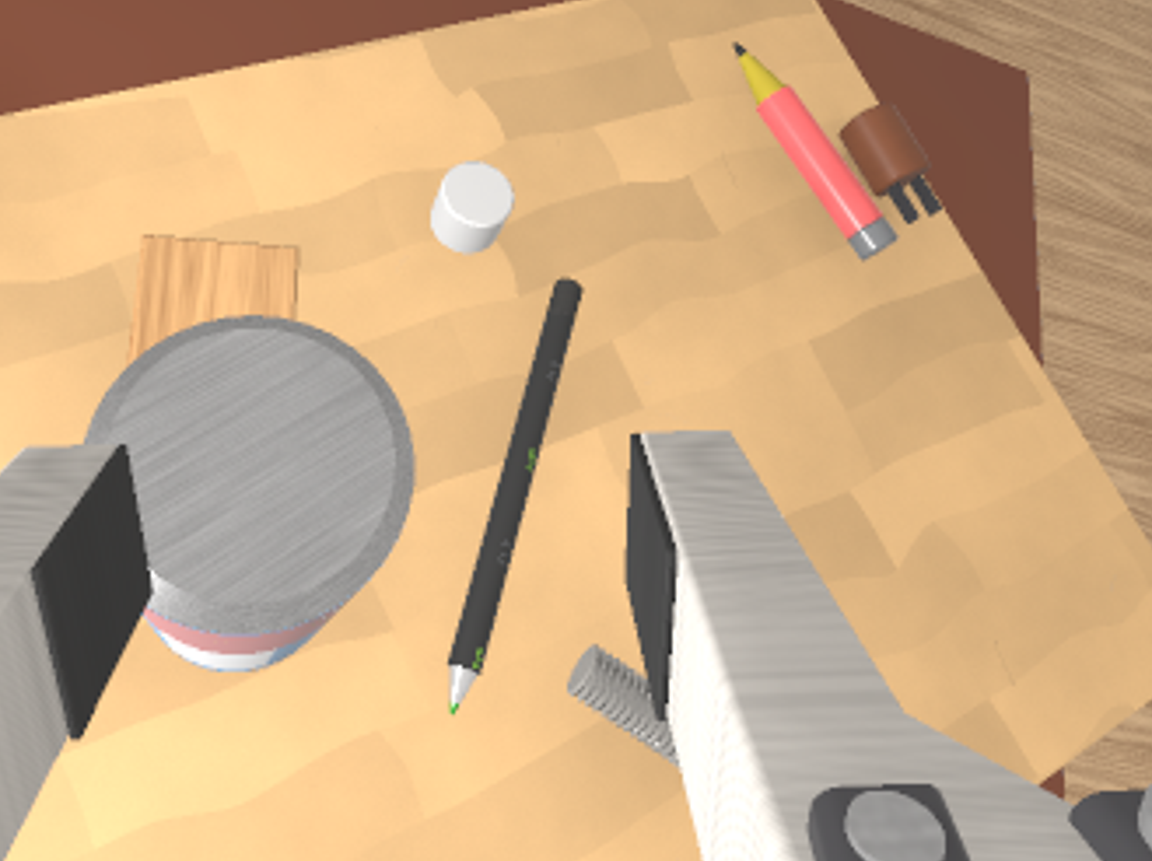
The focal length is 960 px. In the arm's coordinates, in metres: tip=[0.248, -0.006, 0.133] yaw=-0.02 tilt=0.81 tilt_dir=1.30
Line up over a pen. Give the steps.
Pen: pixel (512, 495)
Spot straight below the gripper: (325, 593)
Offset right in the picture: about 0.066 m
Offset up in the picture: about 0.043 m
Picture right, in the arm's axes = (cos(yaw), sin(yaw)) = (cos(-0.02), sin(-0.02)) = (1.000, -0.020)
Picture up, in the arm's axes = (-sin(yaw), cos(yaw)) = (0.020, 1.000)
Move = offset right * picture right + offset up * picture up = 0.066 * (1.000, -0.020) + 0.043 * (0.020, 1.000) = (0.067, 0.042) m
Goal = tip + move = (0.248, -0.006) + (0.067, 0.042) = (0.315, 0.036) m
Distance to move = sqrt(0.067^2 + 0.042^2) = 0.079 m
Already lined up (within 0.02 m)? 0.079 >= 0.02, so no
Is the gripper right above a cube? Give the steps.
Cube: pixel (208, 285)
Spot straight below the gripper: (325, 593)
Offset right in the picture: about -0.027 m
Offset up in the picture: about 0.091 m
Picture right, in the arm's axes = (cos(yaw), sin(yaw)) = (cos(-0.02), sin(-0.02)) = (1.000, -0.020)
Picture up, in the arm's axes = (-sin(yaw), cos(yaw)) = (0.020, 1.000)
Move = offset right * picture right + offset up * picture up = -0.027 * (1.000, -0.020) + 0.091 * (0.020, 1.000) = (-0.025, 0.092) m
Goal = tip + move = (0.248, -0.006) + (-0.025, 0.092) = (0.223, 0.086) m
Distance to move = sqrt((-0.025)^2 + 0.092^2) = 0.095 m
Lined up (within 0.02 m)? 0.095 >= 0.02, so no
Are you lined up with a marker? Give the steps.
Marker: pixel (817, 159)
Spot straight below the gripper: (325, 593)
Offset right in the picture: about 0.192 m
Offset up in the picture: about 0.178 m
Picture right, in the arm's axes = (cos(yaw), sin(yaw)) = (cos(-0.02), sin(-0.02)) = (1.000, -0.020)
Picture up, in the arm's axes = (-sin(yaw), cos(yaw)) = (0.020, 1.000)
Move = offset right * picture right + offset up * picture up = 0.192 * (1.000, -0.020) + 0.178 * (0.020, 1.000) = (0.196, 0.174) m
Goal = tip + move = (0.248, -0.006) + (0.196, 0.174) = (0.444, 0.168) m
Distance to move = sqrt(0.196^2 + 0.174^2) = 0.262 m
Lined up (within 0.02 m)? 0.262 >= 0.02, so no
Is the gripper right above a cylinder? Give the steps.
Cylinder: pixel (470, 208)
Spot straight below the gripper: (325, 593)
Offset right in the picture: about 0.051 m
Offset up in the picture: about 0.135 m
Picture right, in the arm's axes = (cos(yaw), sin(yaw)) = (cos(-0.02), sin(-0.02)) = (1.000, -0.020)
Picture up, in the arm's axes = (-sin(yaw), cos(yaw)) = (0.020, 1.000)
Move = offset right * picture right + offset up * picture up = 0.051 * (1.000, -0.020) + 0.135 * (0.020, 1.000) = (0.054, 0.134) m
Goal = tip + move = (0.248, -0.006) + (0.054, 0.134) = (0.302, 0.128) m
Distance to move = sqrt(0.054^2 + 0.134^2) = 0.144 m
Lined up (within 0.02 m)? 0.144 >= 0.02, so no
